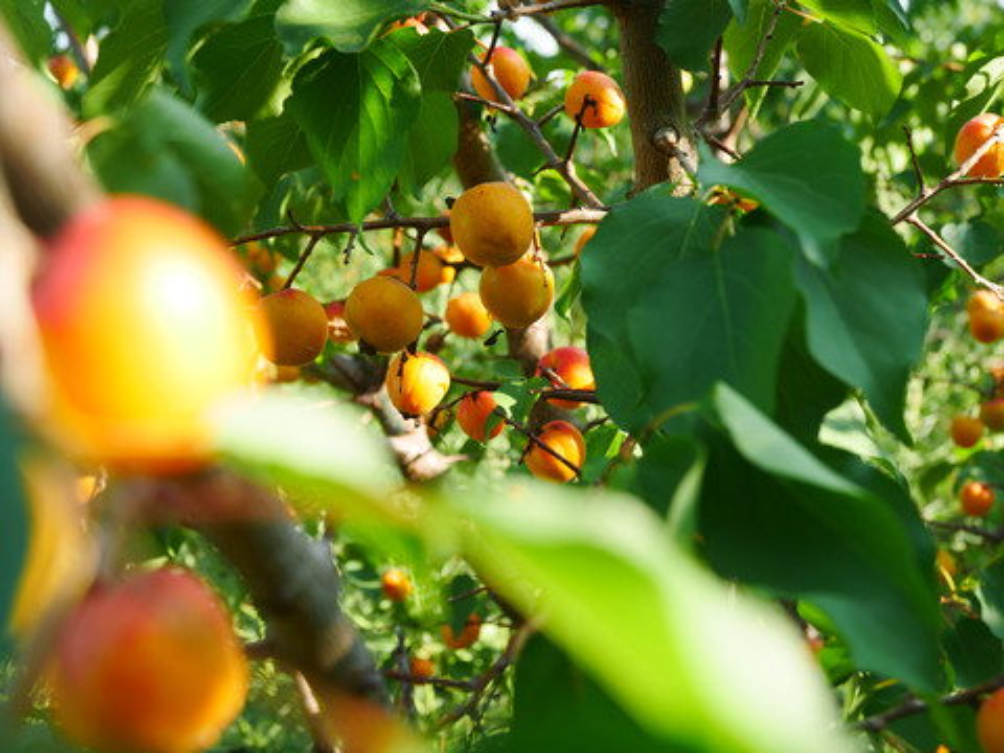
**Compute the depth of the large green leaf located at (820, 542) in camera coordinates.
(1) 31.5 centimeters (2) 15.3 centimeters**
(1)

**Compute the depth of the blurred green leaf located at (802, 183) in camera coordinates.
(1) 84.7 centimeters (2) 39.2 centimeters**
(2)

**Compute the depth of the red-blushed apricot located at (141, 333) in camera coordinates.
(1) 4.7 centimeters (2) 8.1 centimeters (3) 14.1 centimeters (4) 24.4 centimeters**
(4)

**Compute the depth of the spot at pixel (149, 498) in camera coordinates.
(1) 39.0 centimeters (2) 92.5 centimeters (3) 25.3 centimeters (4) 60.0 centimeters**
(3)

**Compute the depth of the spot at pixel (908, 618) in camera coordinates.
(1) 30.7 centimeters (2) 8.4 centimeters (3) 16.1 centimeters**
(1)

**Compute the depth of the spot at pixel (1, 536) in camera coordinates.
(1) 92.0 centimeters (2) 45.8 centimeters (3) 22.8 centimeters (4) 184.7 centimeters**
(3)

